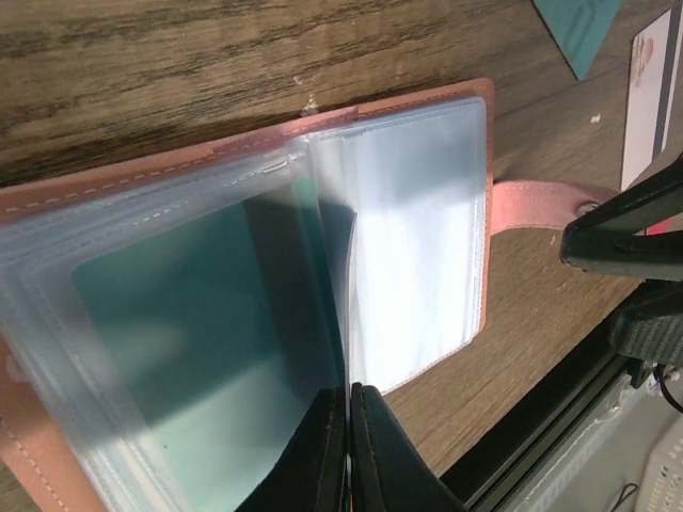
In terms of distance from the camera, does the surface at (18, 192) exceed the surface at (346, 118)?

no

Who's farther from the camera here, the surface at (242, 321) or the surface at (446, 212)?

the surface at (446, 212)

Camera-to-surface at (599, 175) range?

0.218m

Tell me how far it is between the surface at (126, 299) and the surface at (446, 212).

0.102m

Camera-to-surface at (126, 299) range?

0.082m

Say the depth of the surface at (305, 146).

0.105m

So how far is the surface at (305, 146) from the surface at (18, 192)?

0.060m

